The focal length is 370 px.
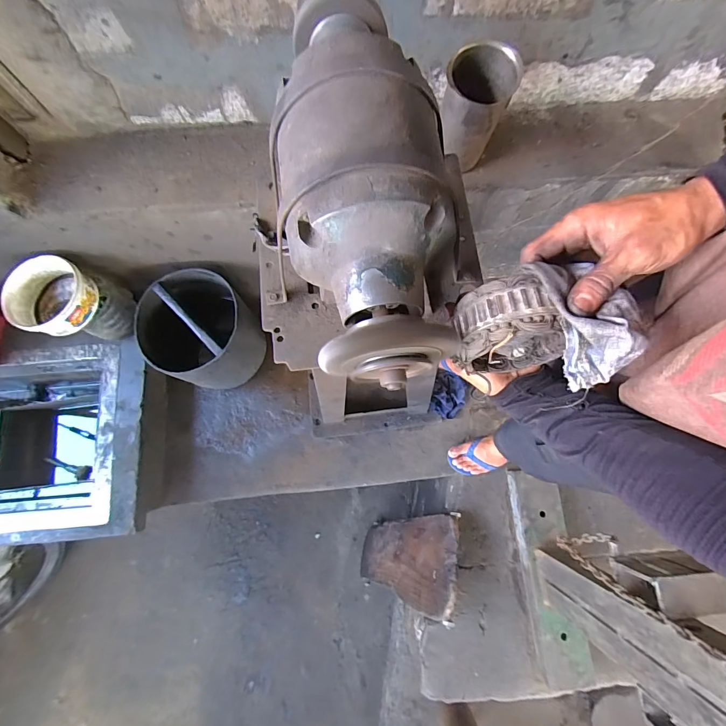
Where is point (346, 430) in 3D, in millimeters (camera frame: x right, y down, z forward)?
(-58, 229, 1253)

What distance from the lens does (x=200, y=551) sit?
195.1 centimetres

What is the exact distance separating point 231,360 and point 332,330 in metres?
0.67

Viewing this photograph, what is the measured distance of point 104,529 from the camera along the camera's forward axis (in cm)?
106.2

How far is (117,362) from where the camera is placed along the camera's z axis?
1.17m

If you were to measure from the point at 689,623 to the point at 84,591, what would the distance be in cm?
252.1

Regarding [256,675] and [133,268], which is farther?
[256,675]

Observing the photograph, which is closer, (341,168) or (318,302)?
(341,168)

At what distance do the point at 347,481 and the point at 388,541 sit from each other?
0.56 meters

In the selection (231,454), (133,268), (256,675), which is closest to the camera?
(133,268)

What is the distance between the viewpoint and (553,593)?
1.00 metres

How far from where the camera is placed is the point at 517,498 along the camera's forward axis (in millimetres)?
1131

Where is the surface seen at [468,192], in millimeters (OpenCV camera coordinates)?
(250, -404, 871)

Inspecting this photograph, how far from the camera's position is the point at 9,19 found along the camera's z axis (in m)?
0.62

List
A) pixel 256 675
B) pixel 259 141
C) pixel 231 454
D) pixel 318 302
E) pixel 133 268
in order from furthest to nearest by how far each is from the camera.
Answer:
pixel 256 675 > pixel 231 454 > pixel 133 268 > pixel 259 141 > pixel 318 302

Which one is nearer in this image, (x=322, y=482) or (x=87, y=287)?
(x=87, y=287)

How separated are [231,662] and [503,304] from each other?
228.5cm

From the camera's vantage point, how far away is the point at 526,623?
1089mm

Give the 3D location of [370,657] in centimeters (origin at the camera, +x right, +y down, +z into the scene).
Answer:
(3.9, 147.3, 183.3)

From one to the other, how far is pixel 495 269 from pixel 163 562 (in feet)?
7.16

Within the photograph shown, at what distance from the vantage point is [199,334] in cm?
103.3

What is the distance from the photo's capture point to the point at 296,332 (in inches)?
19.58

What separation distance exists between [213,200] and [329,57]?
638 mm
